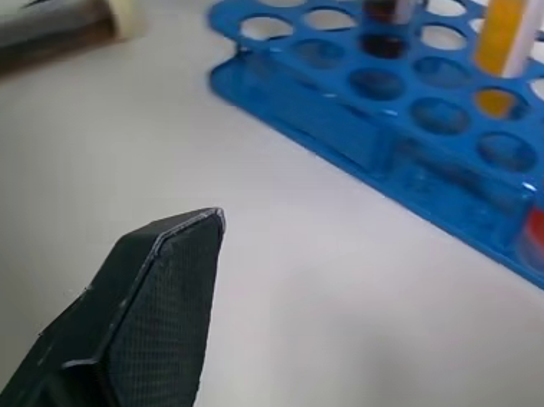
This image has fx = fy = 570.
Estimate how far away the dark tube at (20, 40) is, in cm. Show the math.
Real size ≈ 2.7 cm
Edge pixels: (13, 15), (29, 67)
Size in pixels = √((29 − 13)² + (67 − 15)²) = 54 px
Distance from the camera = focal length × real size / size in pixels = 570 × 2.7 / 54 = 28.5 cm
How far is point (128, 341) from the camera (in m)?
0.065
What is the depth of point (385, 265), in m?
0.250
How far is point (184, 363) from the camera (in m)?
0.082
